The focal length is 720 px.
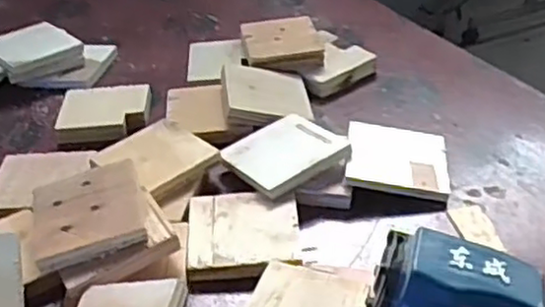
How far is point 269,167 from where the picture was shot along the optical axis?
628mm

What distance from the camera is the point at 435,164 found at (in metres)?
0.647

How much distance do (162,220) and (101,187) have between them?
58mm

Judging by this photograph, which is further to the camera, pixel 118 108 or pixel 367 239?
pixel 118 108

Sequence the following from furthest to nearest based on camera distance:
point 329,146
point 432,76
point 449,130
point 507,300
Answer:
point 432,76 → point 449,130 → point 329,146 → point 507,300

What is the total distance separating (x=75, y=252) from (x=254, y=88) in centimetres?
27.8

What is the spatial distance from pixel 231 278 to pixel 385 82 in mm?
333

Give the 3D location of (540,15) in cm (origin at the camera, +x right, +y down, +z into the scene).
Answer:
(80.4, -41.5, 222.8)

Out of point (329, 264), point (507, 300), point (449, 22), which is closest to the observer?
point (507, 300)

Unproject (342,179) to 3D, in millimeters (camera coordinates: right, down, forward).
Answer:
(60, 23, 624)

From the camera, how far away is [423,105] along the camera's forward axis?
0.750 m

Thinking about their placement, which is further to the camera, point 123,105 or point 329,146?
point 123,105

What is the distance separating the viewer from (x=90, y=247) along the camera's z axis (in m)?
0.527

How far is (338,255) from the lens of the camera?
0.581 meters

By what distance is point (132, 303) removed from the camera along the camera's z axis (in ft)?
1.591

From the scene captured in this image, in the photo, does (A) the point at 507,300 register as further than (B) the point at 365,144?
No

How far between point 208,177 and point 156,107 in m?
0.143

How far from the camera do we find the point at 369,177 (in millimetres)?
625

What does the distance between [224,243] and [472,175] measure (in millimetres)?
236

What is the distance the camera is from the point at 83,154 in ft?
2.216

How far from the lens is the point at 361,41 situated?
86.4 cm

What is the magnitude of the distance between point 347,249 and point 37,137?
1.142ft

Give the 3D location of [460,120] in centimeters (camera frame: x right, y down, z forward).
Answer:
(18.7, -3.3, 72.8)
